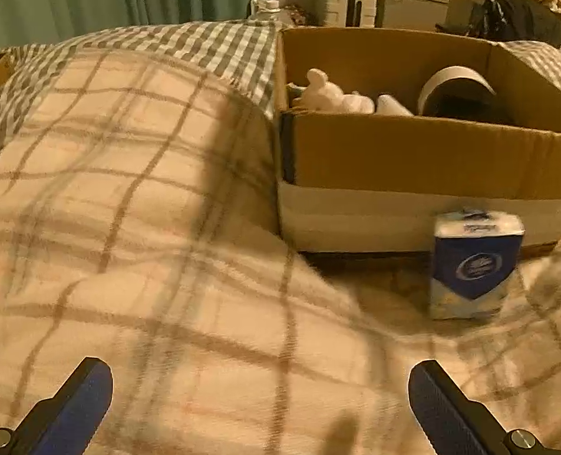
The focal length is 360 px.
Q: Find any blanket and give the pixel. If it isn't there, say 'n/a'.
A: x=156, y=269
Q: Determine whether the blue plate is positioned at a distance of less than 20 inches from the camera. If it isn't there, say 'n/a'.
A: n/a
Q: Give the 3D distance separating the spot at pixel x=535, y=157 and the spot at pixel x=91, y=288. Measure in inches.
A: 9.3
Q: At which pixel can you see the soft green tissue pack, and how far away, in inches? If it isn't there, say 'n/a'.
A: n/a
